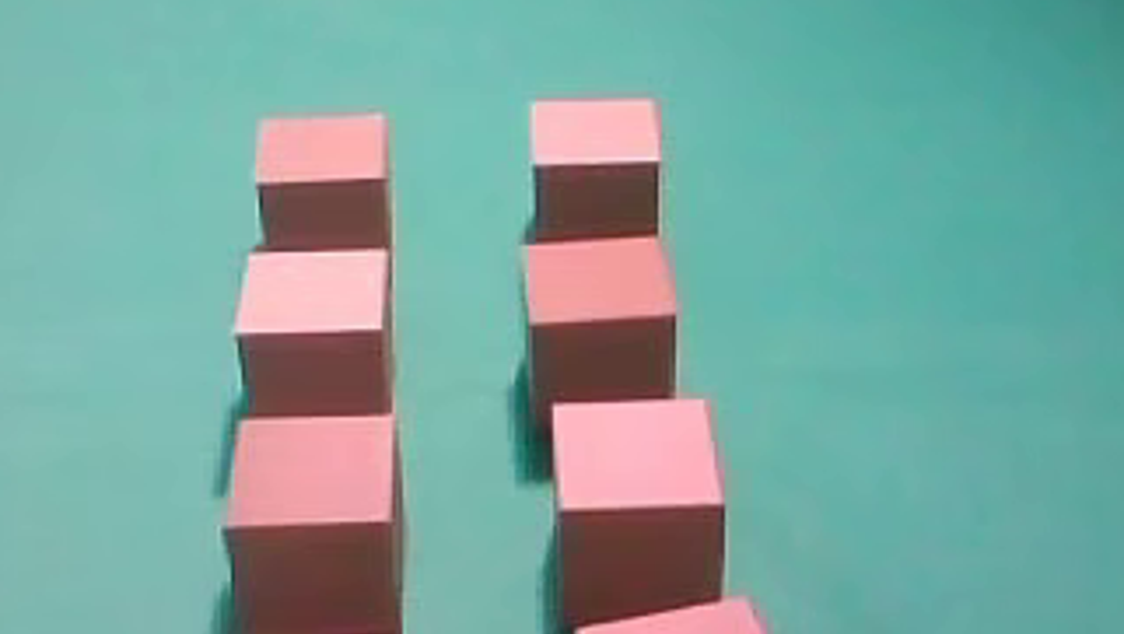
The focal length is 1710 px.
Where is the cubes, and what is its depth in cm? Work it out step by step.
Pixel: (313, 527)
Edges: (229, 532), (397, 521)
Size in the image = √((397 - 229)² + (532 - 521)²) = 168 px
Actual size ≈ 2.9 cm
Distance = focal length · actual size / size in the image = 1710 · 2.9 / 168 = 29.5 cm
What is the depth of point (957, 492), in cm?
34.5
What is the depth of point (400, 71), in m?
0.50
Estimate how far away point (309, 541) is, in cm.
30.0
